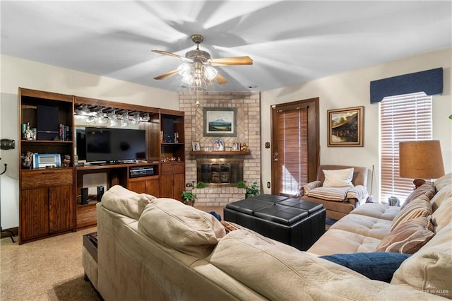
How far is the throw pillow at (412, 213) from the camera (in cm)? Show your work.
Endpoints: (390, 227), (432, 210)
Actual size ≈ 32.5 cm
Size in the image = √((432 - 390)² + (227 - 210)²) = 45 px
Focal length ≈ 210 px
Distance from the camera = focal length × actual size / size in the image = 210 × 32.5 / 45 = 151.7 cm
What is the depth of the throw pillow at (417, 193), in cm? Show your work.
Endpoints: (401, 208), (435, 186)
Actual size ≈ 39.4 cm
Size in the image = √((435 - 401)² + (208 - 186)²) = 40 px
Distance from the camera = focal length × actual size / size in the image = 210 × 39.4 / 40 = 206.8 cm
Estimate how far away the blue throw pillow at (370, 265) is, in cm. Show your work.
Endpoints: (319, 256), (401, 263)
Actual size ≈ 31.6 cm
Size in the image = √((401 - 319)² + (263 - 256)²) = 82 px
Distance from the camera = focal length × actual size / size in the image = 210 × 31.6 / 82 = 80.9 cm
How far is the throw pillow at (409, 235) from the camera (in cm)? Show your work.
Endpoints: (379, 251), (430, 216)
Actual size ≈ 33.5 cm
Size in the image = √((430 - 379)² + (251 - 216)²) = 62 px
Distance from the camera = focal length × actual size / size in the image = 210 × 33.5 / 62 = 113.5 cm
